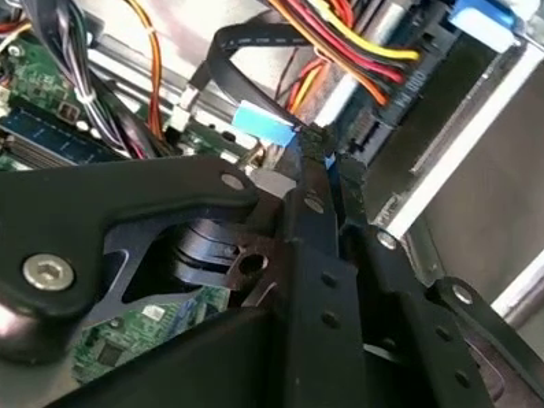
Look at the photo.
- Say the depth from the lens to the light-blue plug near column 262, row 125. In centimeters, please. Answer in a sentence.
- Its depth is about 16.6 cm.
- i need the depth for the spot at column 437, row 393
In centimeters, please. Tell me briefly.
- Approximately 7.7 cm.
